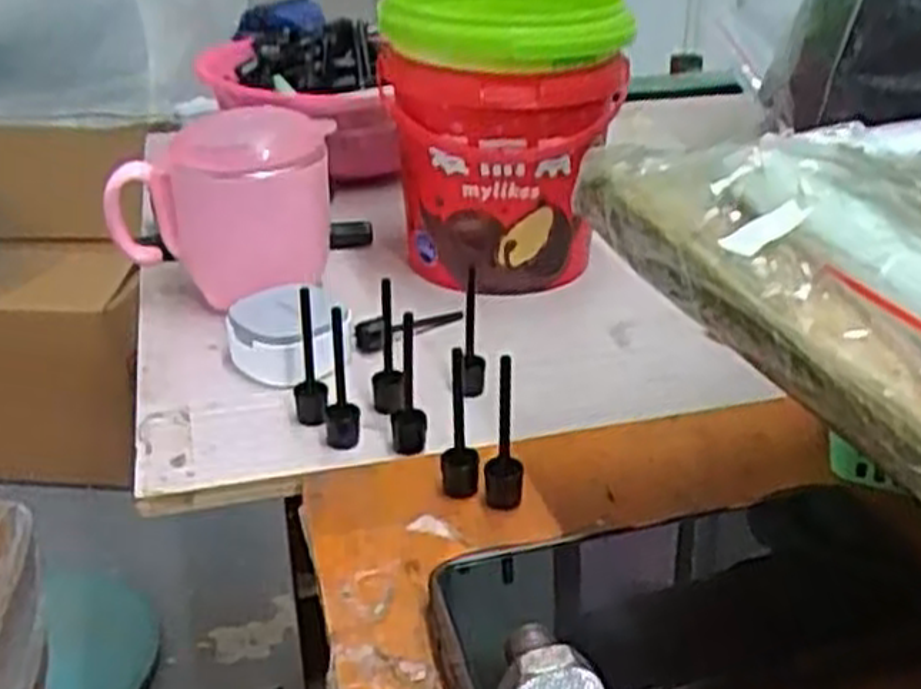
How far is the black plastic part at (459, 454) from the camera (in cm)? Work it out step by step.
Endpoints: (459, 347), (459, 499)
Actual size ≈ 5.9 cm
Size in the image = 499 - 347 = 152 px
Focal length ≈ 1040 px
Distance from the camera = focal length * actual size / size in the image = 1040 * 5.9 / 152 = 40.4 cm
